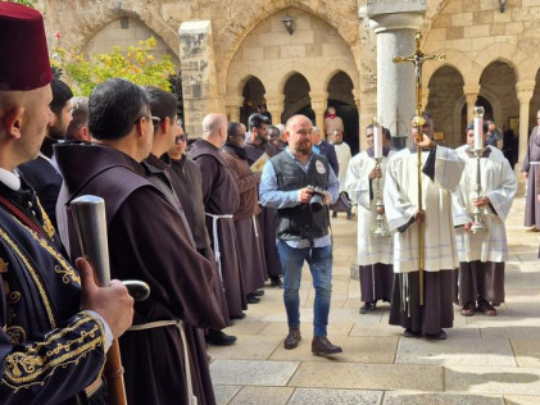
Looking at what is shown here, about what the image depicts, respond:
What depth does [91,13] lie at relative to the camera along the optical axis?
15.5 metres

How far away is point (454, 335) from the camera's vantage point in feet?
16.3

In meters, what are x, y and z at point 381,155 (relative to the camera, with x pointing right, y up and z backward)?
(1.10, 0.46, -5.31)

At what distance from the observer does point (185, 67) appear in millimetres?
14552

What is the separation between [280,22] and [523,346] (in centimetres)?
1173

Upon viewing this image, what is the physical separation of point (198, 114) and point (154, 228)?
1267 cm

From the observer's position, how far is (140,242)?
7.23ft

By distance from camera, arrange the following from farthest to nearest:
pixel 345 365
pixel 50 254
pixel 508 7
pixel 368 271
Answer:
pixel 508 7 > pixel 368 271 > pixel 345 365 > pixel 50 254

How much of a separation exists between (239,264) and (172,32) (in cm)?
1049

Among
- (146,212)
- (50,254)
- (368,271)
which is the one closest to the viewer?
(50,254)

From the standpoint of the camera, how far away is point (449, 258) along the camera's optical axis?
488cm

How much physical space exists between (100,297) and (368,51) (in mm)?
12484

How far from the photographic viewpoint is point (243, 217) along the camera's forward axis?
6186mm

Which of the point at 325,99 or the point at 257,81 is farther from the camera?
the point at 257,81

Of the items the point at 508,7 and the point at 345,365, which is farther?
the point at 508,7

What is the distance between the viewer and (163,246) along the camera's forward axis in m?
2.19

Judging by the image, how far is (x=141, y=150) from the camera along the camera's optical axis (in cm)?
251

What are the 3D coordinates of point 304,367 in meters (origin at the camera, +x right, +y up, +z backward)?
(0.28, -1.33, -4.37)

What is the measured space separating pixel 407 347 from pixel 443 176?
1.58m

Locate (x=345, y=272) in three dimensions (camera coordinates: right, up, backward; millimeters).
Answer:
(1090, -1003, -7759)

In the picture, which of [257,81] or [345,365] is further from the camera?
[257,81]

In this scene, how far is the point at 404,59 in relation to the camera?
477 centimetres

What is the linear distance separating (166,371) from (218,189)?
3.40 m
